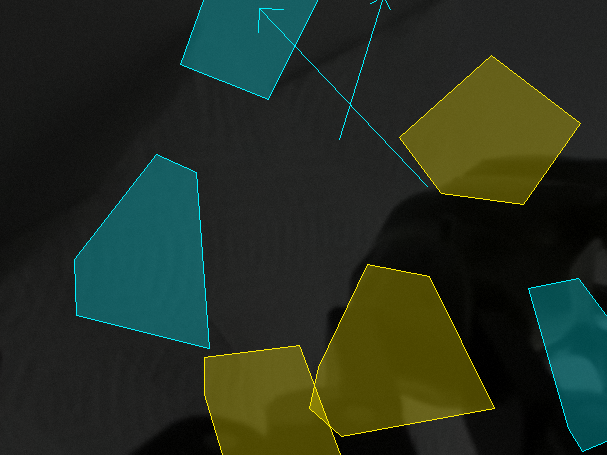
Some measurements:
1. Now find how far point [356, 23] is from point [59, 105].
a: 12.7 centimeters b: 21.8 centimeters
a: 12.7 centimeters
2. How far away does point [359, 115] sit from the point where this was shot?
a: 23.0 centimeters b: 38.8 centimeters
b: 38.8 centimeters
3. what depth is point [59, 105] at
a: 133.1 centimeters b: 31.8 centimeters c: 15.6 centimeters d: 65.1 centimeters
b: 31.8 centimeters
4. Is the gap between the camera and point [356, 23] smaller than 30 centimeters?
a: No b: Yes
a: No
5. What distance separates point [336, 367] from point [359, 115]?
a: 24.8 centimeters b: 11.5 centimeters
a: 24.8 centimeters
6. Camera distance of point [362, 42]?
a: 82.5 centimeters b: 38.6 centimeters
b: 38.6 centimeters
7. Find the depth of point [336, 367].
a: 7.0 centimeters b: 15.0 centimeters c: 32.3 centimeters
b: 15.0 centimeters
